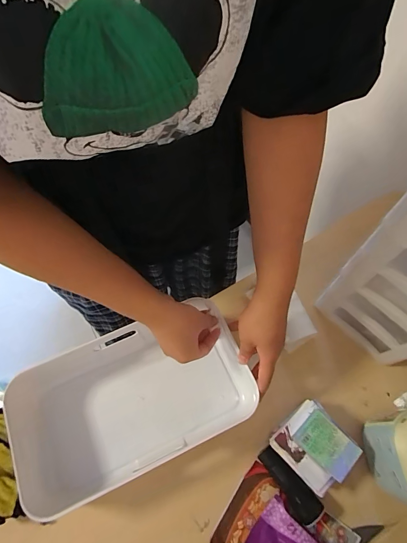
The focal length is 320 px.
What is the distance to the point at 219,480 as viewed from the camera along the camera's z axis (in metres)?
0.45

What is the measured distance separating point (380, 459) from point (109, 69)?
1.651 feet

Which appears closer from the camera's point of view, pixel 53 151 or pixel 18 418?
pixel 53 151

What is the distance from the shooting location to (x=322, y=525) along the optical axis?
16.70 inches

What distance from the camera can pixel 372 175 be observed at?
0.67 metres

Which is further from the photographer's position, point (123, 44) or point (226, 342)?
point (226, 342)

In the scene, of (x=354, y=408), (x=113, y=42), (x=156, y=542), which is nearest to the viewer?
(x=113, y=42)

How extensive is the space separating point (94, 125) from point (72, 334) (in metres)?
1.21

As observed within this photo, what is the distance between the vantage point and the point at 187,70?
0.648 ft

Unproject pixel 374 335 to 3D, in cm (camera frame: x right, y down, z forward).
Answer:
(26.0, 9.7, 49.4)

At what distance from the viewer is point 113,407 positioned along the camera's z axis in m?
0.47

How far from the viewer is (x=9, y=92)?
173 mm

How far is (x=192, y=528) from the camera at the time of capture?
1.390 feet

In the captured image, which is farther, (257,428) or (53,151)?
(257,428)

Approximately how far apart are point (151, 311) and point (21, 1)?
0.899ft

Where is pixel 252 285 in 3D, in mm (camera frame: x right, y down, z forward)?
(82, 23, 543)

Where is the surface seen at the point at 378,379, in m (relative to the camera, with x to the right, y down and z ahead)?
(0.270, 0.167, 0.500)

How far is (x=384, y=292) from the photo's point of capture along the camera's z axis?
0.41m

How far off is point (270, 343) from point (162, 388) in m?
0.20

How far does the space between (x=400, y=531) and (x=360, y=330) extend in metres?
0.26

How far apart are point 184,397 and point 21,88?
1.425ft

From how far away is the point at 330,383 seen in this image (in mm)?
497

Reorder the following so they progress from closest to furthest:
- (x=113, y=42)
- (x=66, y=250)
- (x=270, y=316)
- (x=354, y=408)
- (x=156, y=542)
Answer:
(x=113, y=42), (x=66, y=250), (x=270, y=316), (x=156, y=542), (x=354, y=408)
